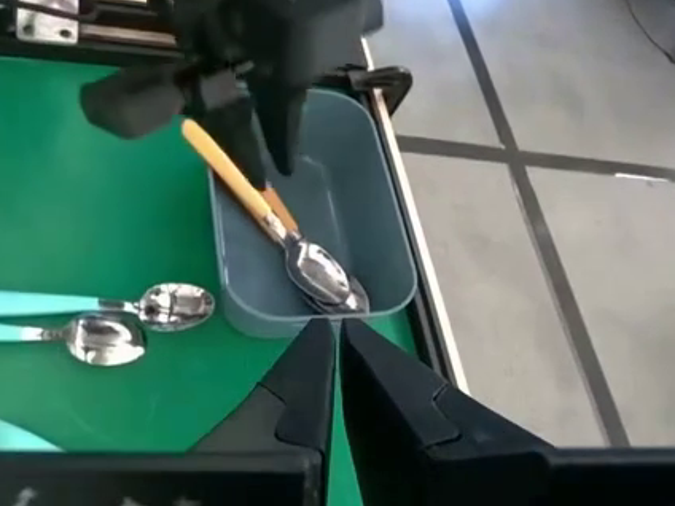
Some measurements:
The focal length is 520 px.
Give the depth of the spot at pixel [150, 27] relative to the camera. 49.7cm
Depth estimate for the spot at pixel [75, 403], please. 33.7cm
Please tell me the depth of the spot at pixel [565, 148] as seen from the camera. 206.8cm
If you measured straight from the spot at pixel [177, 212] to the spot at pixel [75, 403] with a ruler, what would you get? 17.1cm
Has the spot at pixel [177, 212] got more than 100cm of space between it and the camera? no
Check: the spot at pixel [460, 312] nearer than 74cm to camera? no
